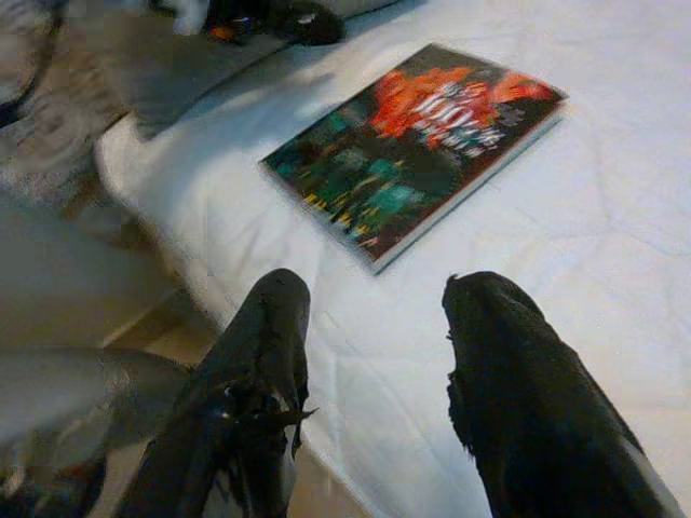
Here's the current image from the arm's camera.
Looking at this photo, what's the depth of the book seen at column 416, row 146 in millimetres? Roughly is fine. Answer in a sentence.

The book seen at column 416, row 146 has a depth from the camera of 319 mm.

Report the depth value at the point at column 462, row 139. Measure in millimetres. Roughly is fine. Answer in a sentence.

From where the picture was taken, the point at column 462, row 139 is about 313 mm away.

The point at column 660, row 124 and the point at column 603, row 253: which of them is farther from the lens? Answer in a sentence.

Comparing the point at column 660, row 124 with the point at column 603, row 253, the object at greater depth is the point at column 660, row 124.

